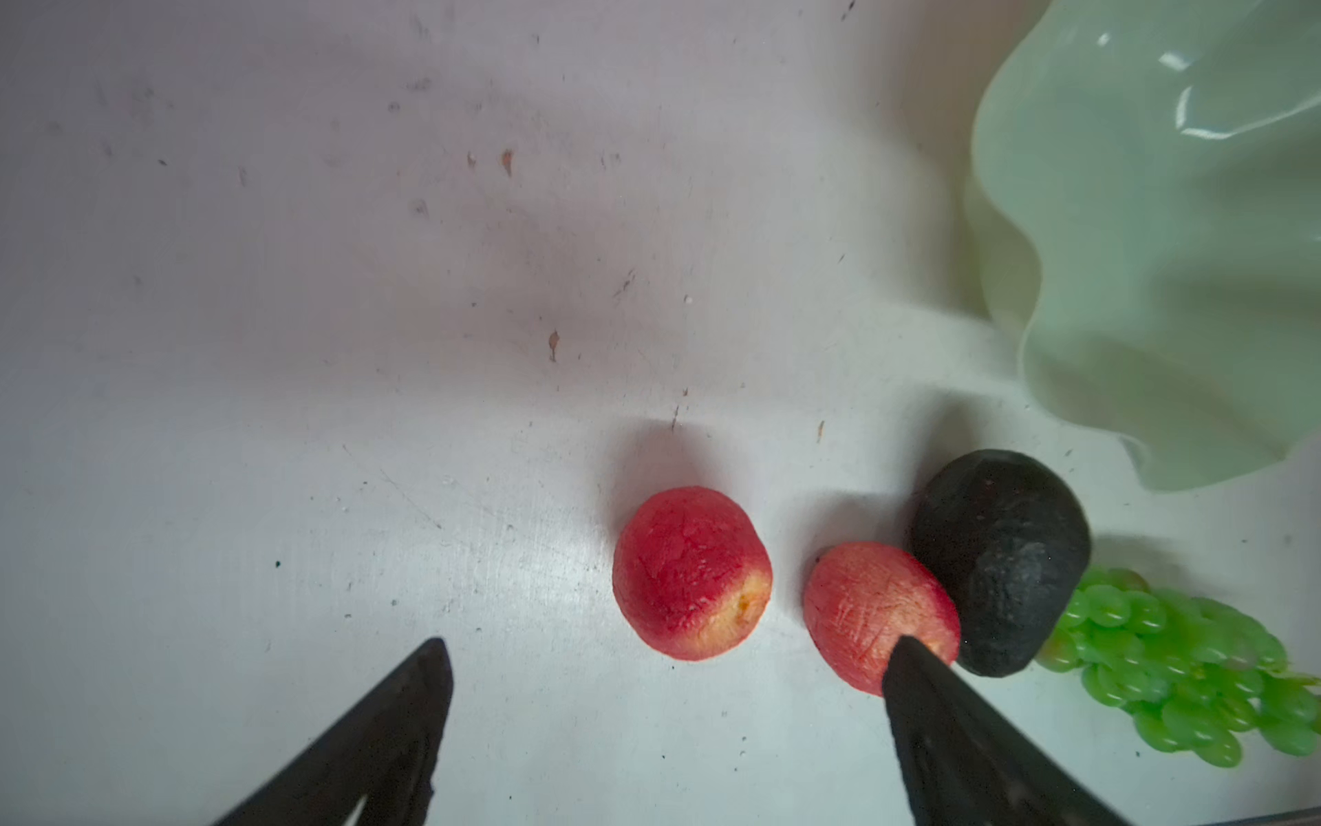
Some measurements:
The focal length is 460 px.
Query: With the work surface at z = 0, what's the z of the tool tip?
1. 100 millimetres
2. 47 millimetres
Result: 1
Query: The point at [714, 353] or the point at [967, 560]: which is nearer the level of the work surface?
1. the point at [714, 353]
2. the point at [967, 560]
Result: 1
